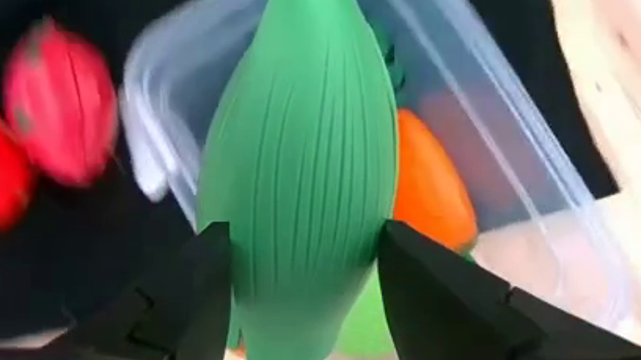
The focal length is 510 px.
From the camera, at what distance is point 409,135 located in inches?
8.51

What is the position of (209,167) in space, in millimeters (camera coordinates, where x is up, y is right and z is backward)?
(3, -23, -103)

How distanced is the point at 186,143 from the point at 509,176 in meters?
0.132

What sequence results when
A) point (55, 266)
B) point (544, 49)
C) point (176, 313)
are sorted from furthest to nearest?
point (544, 49), point (55, 266), point (176, 313)

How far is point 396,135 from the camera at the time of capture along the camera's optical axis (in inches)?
4.16

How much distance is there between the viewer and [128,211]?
0.244m

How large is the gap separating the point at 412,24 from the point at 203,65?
8.6 centimetres

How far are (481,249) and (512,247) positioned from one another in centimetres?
1.6

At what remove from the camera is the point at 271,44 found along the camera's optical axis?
9.2 centimetres

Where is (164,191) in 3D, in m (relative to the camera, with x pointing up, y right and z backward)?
(-0.005, -0.077, -0.244)

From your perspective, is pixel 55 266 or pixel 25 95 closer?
pixel 25 95

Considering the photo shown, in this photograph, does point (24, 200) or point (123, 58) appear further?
point (123, 58)

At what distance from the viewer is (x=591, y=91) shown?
0.956ft

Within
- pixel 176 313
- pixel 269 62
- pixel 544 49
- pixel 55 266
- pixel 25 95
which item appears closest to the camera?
pixel 176 313

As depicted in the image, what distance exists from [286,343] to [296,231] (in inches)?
1.22

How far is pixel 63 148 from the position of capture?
0.671 feet

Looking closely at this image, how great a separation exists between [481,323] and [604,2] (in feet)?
0.942

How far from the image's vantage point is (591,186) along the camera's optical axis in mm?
281

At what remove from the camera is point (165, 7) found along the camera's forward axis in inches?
9.92

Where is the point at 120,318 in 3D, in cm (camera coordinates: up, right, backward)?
(-1.8, -2.6, -6.3)

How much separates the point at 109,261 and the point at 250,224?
0.573 ft

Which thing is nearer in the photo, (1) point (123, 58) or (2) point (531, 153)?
(2) point (531, 153)

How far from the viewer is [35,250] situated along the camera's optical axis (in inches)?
9.35
